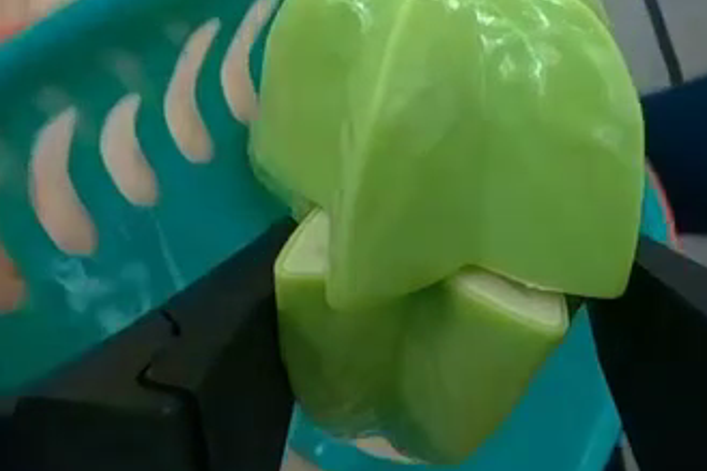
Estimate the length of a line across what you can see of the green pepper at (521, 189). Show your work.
Real size ≈ 4.2 cm
Edges: (299, 224), (643, 170)
Size in the image = √((643 - 299)² + (224 - 170)²) = 348 px
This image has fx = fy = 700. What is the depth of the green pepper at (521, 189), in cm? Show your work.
Depth = focal length × real size / size in the image = 700 × 4.2 / 348 = 8.4 cm
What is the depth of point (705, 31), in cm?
227.2
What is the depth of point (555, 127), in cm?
7.7
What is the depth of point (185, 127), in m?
0.26
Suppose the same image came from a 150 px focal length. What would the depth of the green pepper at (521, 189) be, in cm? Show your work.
Depth = focal length × real size / size in the image = 150 × 4.2 / 348 = 1.8 cm
